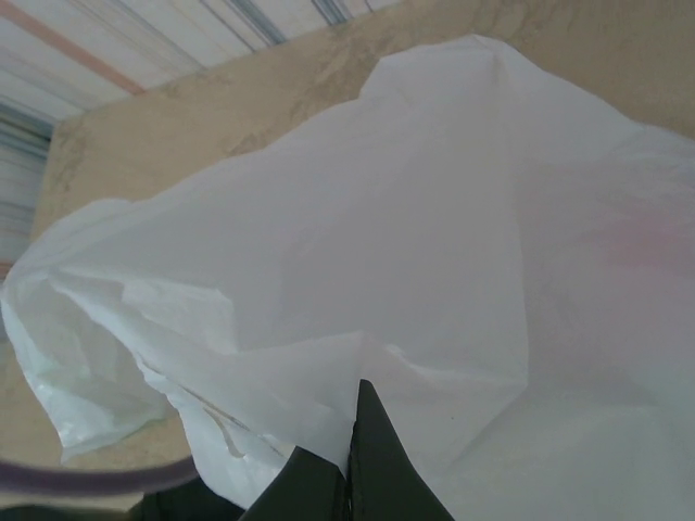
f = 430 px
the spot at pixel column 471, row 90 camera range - 0.372 m.
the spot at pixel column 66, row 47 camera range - 0.553 m.
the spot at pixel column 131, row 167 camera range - 0.613 m.
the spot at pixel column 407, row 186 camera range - 0.385 m.
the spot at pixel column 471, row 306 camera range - 0.342 m.
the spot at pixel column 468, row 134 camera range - 0.371 m.
